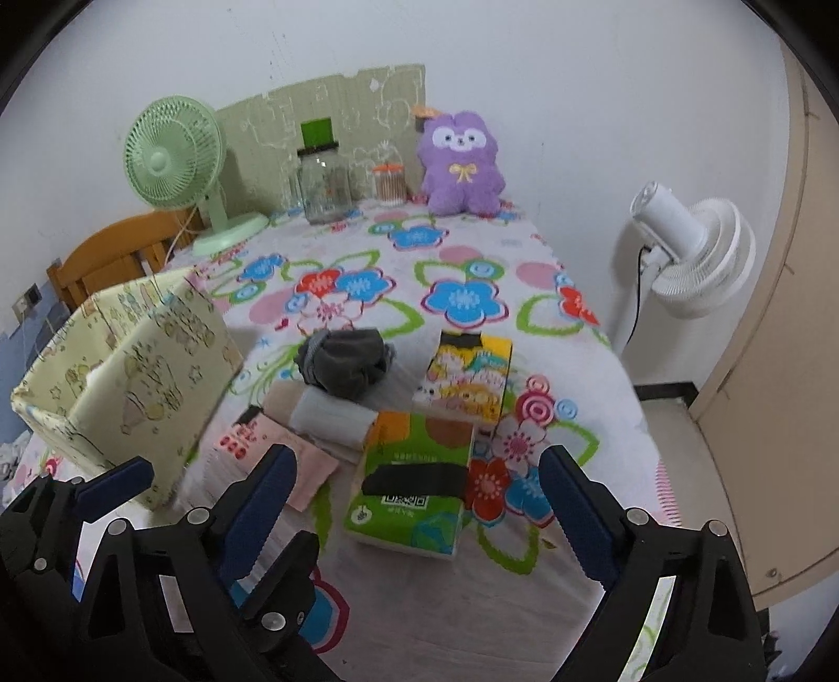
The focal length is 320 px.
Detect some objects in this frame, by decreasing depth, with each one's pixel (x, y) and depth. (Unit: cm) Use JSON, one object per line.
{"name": "glass jar", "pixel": [323, 183], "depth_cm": 45.7}
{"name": "purple plush toy", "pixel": [458, 153], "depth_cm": 43.9}
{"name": "dark gray cloth", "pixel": [344, 364], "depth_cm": 19.9}
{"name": "rolled white sock", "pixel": [317, 414], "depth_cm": 19.7}
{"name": "yellow cartoon packet", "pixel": [465, 379], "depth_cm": 19.4}
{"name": "pink packet", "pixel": [248, 442], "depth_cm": 18.6}
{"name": "green tissue pack", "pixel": [427, 525], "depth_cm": 13.0}

